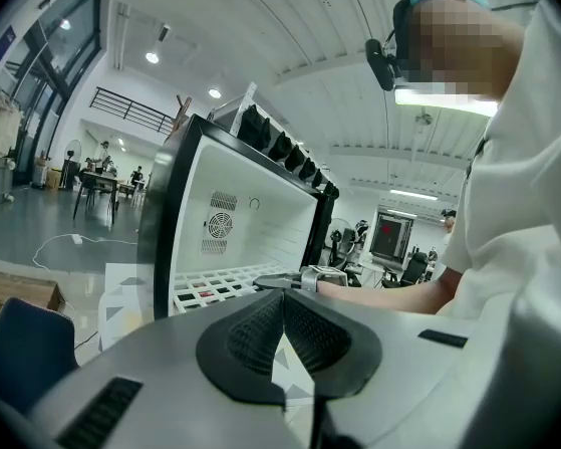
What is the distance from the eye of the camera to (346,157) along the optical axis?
2947mm

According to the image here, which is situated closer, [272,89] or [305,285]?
[305,285]

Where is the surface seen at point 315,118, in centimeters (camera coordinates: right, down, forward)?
(57.1, -173.8, 212.2)

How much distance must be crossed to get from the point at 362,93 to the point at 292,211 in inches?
78.80

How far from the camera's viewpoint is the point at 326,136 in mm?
2573

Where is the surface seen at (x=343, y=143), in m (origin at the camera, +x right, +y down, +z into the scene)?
(1.251, -1.608, 2.638)

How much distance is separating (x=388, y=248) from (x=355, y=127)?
3.604 meters

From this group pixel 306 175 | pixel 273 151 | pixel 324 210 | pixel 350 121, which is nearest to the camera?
pixel 324 210

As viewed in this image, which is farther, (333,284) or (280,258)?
(280,258)

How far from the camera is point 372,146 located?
2.390 m

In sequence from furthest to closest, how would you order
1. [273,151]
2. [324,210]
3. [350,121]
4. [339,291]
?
[350,121]
[273,151]
[324,210]
[339,291]

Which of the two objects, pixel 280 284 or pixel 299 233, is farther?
pixel 299 233

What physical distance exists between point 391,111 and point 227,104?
2.030m

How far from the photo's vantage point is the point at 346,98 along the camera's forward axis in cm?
151.9

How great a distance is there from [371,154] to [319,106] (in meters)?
1.380

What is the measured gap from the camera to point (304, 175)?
1488 mm

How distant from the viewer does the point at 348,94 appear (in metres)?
1.439

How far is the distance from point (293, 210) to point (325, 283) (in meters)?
0.281

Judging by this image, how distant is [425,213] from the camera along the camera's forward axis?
3.241m

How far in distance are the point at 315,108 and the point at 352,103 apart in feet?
1.847

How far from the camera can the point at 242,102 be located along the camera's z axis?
2.536ft

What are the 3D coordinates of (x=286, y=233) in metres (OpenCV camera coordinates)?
(0.020, 0.030, 0.503)

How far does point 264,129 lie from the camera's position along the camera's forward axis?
88.9cm
